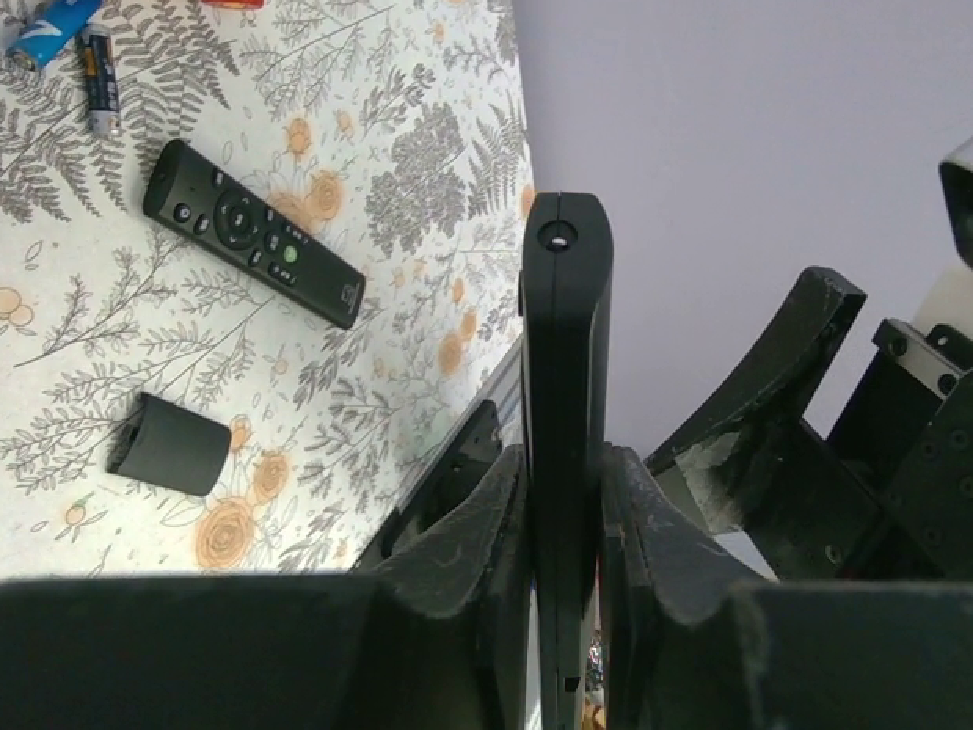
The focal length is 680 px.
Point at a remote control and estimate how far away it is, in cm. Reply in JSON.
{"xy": [200, 201], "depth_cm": 31.3}
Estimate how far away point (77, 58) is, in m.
0.267
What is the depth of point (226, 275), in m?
0.349
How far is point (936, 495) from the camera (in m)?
0.182
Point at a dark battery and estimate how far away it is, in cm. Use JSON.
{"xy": [98, 43], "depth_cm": 26.8}
